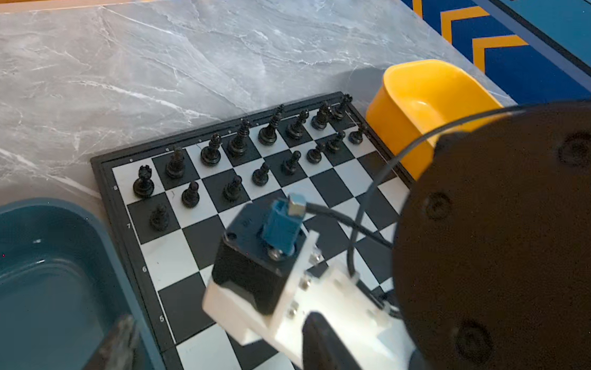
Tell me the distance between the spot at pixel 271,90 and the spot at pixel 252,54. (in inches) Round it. 3 in.
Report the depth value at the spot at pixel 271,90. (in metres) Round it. 0.45 m.
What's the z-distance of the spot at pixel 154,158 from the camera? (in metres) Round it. 0.31 m.
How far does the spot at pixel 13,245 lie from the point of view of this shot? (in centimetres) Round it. 22 cm.
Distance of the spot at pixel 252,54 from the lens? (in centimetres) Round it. 48 cm.
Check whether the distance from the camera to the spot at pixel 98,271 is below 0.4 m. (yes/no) Yes.
